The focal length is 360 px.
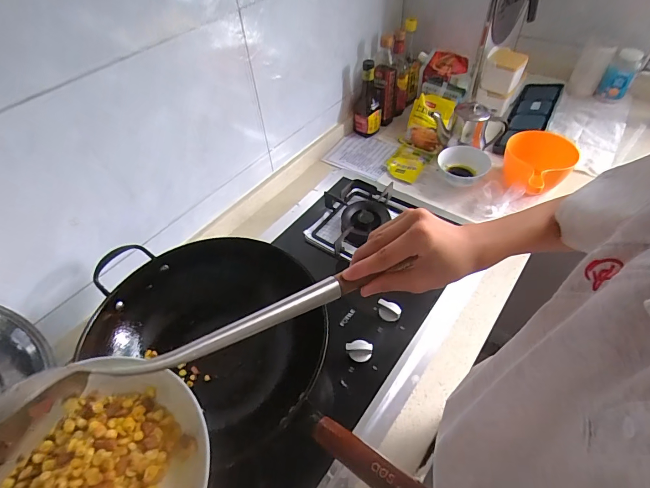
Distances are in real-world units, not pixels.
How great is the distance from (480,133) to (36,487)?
988 millimetres

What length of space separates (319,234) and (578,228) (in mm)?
542

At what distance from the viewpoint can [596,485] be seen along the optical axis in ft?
0.75

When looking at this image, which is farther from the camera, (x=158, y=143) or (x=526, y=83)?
(x=526, y=83)

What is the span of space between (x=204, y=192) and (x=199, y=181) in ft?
0.09

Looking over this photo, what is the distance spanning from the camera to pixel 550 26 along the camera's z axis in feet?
3.66

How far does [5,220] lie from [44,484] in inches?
15.84

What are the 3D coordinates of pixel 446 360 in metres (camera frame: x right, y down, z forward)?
(0.214, 0.206, 0.637)

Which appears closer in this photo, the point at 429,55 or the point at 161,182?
the point at 161,182

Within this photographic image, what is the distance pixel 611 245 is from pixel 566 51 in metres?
1.23

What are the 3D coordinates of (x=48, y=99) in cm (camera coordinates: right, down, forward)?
(-35.7, -18.6, 47.4)

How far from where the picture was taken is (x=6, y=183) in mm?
492

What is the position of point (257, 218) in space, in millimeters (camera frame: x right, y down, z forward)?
(-165, -61, 895)

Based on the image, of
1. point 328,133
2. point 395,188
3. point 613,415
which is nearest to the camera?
point 613,415

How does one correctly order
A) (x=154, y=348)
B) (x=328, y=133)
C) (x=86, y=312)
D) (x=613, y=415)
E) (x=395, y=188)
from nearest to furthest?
(x=613, y=415), (x=154, y=348), (x=86, y=312), (x=395, y=188), (x=328, y=133)

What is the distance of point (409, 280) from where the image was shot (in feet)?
1.14

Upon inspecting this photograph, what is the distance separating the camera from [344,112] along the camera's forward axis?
1.05 meters

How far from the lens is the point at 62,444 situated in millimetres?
294

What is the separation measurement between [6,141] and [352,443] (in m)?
0.56

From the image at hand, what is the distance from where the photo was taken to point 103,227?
62.3 cm

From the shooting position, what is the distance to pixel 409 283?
34.8 centimetres

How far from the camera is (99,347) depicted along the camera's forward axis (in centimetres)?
56.4

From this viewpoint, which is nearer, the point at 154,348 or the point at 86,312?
the point at 154,348
